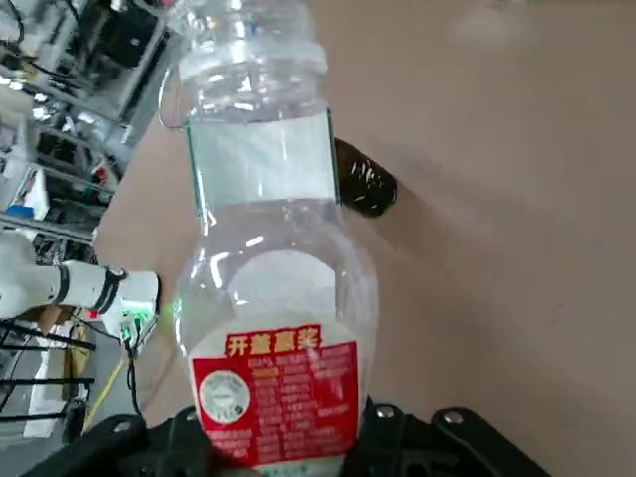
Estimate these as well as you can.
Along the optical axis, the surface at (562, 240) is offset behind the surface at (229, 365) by 37.5 centimetres.
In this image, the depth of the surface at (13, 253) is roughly 81.7 centimetres.
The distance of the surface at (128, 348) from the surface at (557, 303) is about 98.8 centimetres.
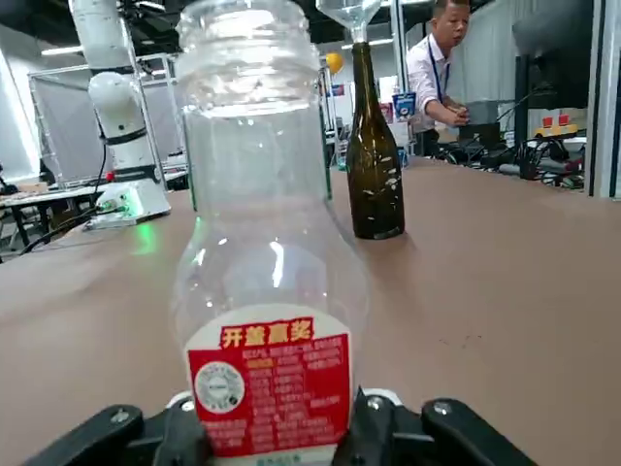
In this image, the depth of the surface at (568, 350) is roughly 27.5 centimetres.
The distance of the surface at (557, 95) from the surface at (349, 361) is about 141.6 centimetres.
